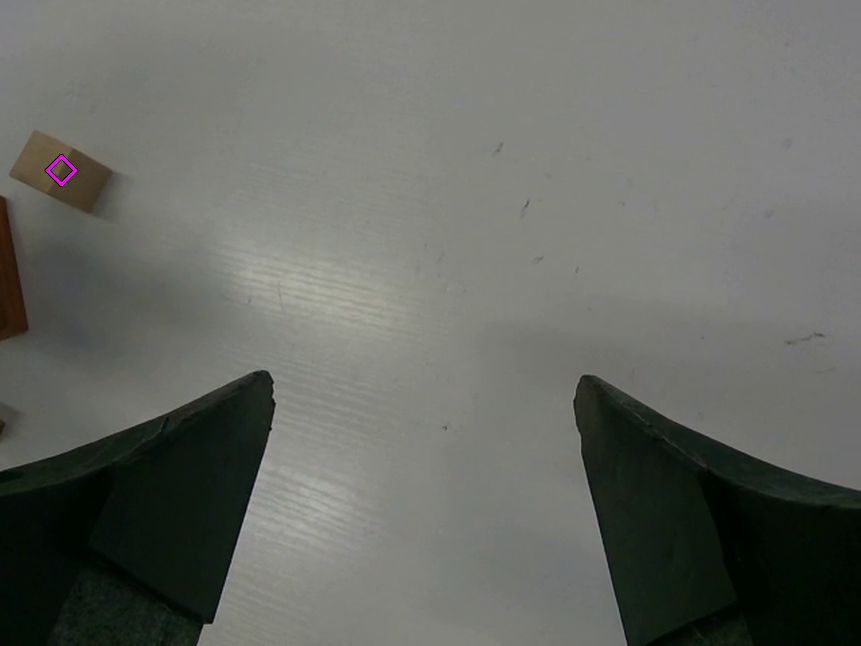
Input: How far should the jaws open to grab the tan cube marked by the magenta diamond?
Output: About 0.029 m across.
